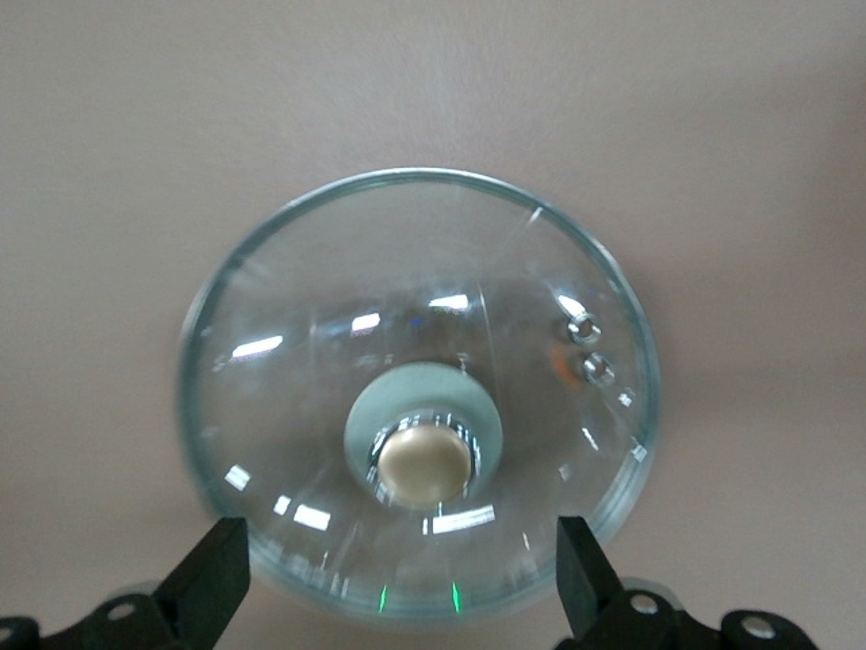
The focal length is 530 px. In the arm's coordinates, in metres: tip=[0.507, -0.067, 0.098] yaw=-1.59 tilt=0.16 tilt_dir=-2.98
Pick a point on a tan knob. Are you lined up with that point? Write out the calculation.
Tan knob: pixel (425, 461)
Where the gripper would land: (407, 462)
Error right in the image: about 0.007 m
Error up in the image: about 0.000 m
Image right, in the arm's axes = (cos(yaw), sin(yaw)) = (cos(-1.59), sin(-1.59)) = (-0.019, -1.000)
Image up, in the arm's axes = (-sin(yaw), cos(yaw)) = (1.000, -0.019)
Move = error right * image right + error up * image up = 0.007 * (-0.019, -1.000) + 0.000 * (1.000, -0.019) = (0.000, -0.007) m
New position = tip + move = (0.507, -0.067) + (0.000, -0.007) = (0.507, -0.074) m
Length of the move = sqrt(0.000^2 + (-0.007)^2) = 0.007 m
Lined up (within 0.02 m)? 0.007 < 0.02, so yes
